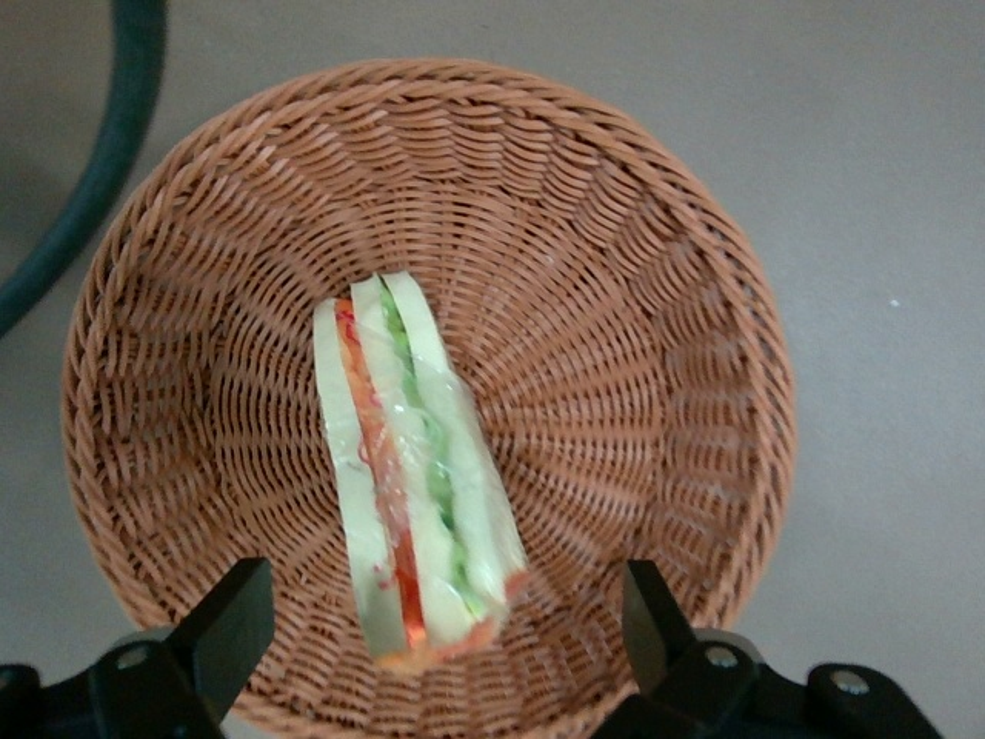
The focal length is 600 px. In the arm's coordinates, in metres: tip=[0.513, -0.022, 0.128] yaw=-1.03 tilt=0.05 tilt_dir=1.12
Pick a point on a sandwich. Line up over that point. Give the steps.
Sandwich: at (413, 470)
Going straight down, the gripper lands at: (458, 542)
Gap right in the image ≈ -0.017 m
Gap up in the image ≈ 0.017 m
Image right, in the arm's axes = (cos(yaw), sin(yaw)) = (cos(-1.03), sin(-1.03)) = (0.515, -0.857)
Image up, in the arm's axes = (-sin(yaw), cos(yaw)) = (0.857, 0.515)
Move = gap right × image right + gap up × image up = -0.017 × (0.515, -0.857) + 0.017 × (0.857, 0.515) = (0.006, 0.023) m
New position = tip + move = (0.513, -0.022) + (0.006, 0.023) = (0.519, 0.001) m
Distance to move = √(0.006² + 0.023²) = 0.024 m
Already lined up (within 0.02 m)? 0.024 ≥ 0.02, so no
